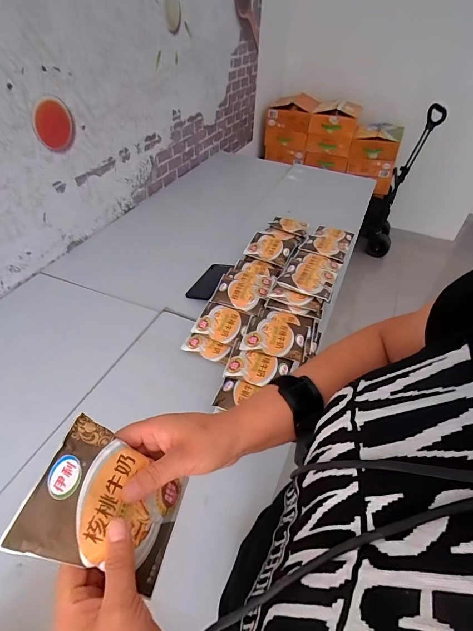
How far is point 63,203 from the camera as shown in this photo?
3.177 ft

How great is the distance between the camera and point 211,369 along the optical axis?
73.4 cm

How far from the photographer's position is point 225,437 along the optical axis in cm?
31.7

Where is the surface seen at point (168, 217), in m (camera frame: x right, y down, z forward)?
(-0.295, -0.425, 1.458)

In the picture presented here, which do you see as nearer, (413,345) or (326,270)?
(413,345)

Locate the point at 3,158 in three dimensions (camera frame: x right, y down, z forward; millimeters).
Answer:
(-537, -362, 776)

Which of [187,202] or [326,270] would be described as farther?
[187,202]

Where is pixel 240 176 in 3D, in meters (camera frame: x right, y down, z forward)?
(0.019, -0.628, 1.523)

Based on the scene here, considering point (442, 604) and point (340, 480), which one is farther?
point (340, 480)

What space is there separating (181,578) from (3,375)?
0.85m

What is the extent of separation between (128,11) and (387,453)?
4.315 feet

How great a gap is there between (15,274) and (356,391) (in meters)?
0.94

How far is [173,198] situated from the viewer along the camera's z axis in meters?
1.47

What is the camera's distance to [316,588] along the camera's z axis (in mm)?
192

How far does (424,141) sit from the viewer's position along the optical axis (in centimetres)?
183.6

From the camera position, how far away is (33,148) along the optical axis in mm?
842

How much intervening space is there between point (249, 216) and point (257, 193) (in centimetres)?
11.6

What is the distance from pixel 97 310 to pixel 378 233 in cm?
194.8

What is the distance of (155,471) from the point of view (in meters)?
0.29

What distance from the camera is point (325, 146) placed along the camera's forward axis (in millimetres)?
2021

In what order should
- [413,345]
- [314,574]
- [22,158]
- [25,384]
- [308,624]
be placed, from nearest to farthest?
[308,624] < [314,574] < [413,345] < [22,158] < [25,384]

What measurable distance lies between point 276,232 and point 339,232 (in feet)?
0.73

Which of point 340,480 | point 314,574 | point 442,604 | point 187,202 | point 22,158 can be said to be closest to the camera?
point 442,604
